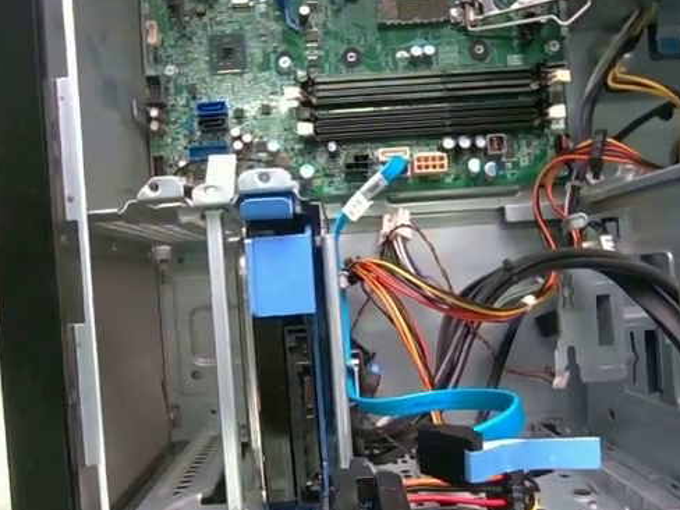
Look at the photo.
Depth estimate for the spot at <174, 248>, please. Maybe 33.3 cm.
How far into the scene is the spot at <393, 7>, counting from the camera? It's roughly 33.1 cm from the lens.
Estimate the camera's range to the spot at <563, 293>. 28.6 cm.
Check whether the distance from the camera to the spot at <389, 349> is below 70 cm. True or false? True.
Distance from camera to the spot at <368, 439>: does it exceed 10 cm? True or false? True.
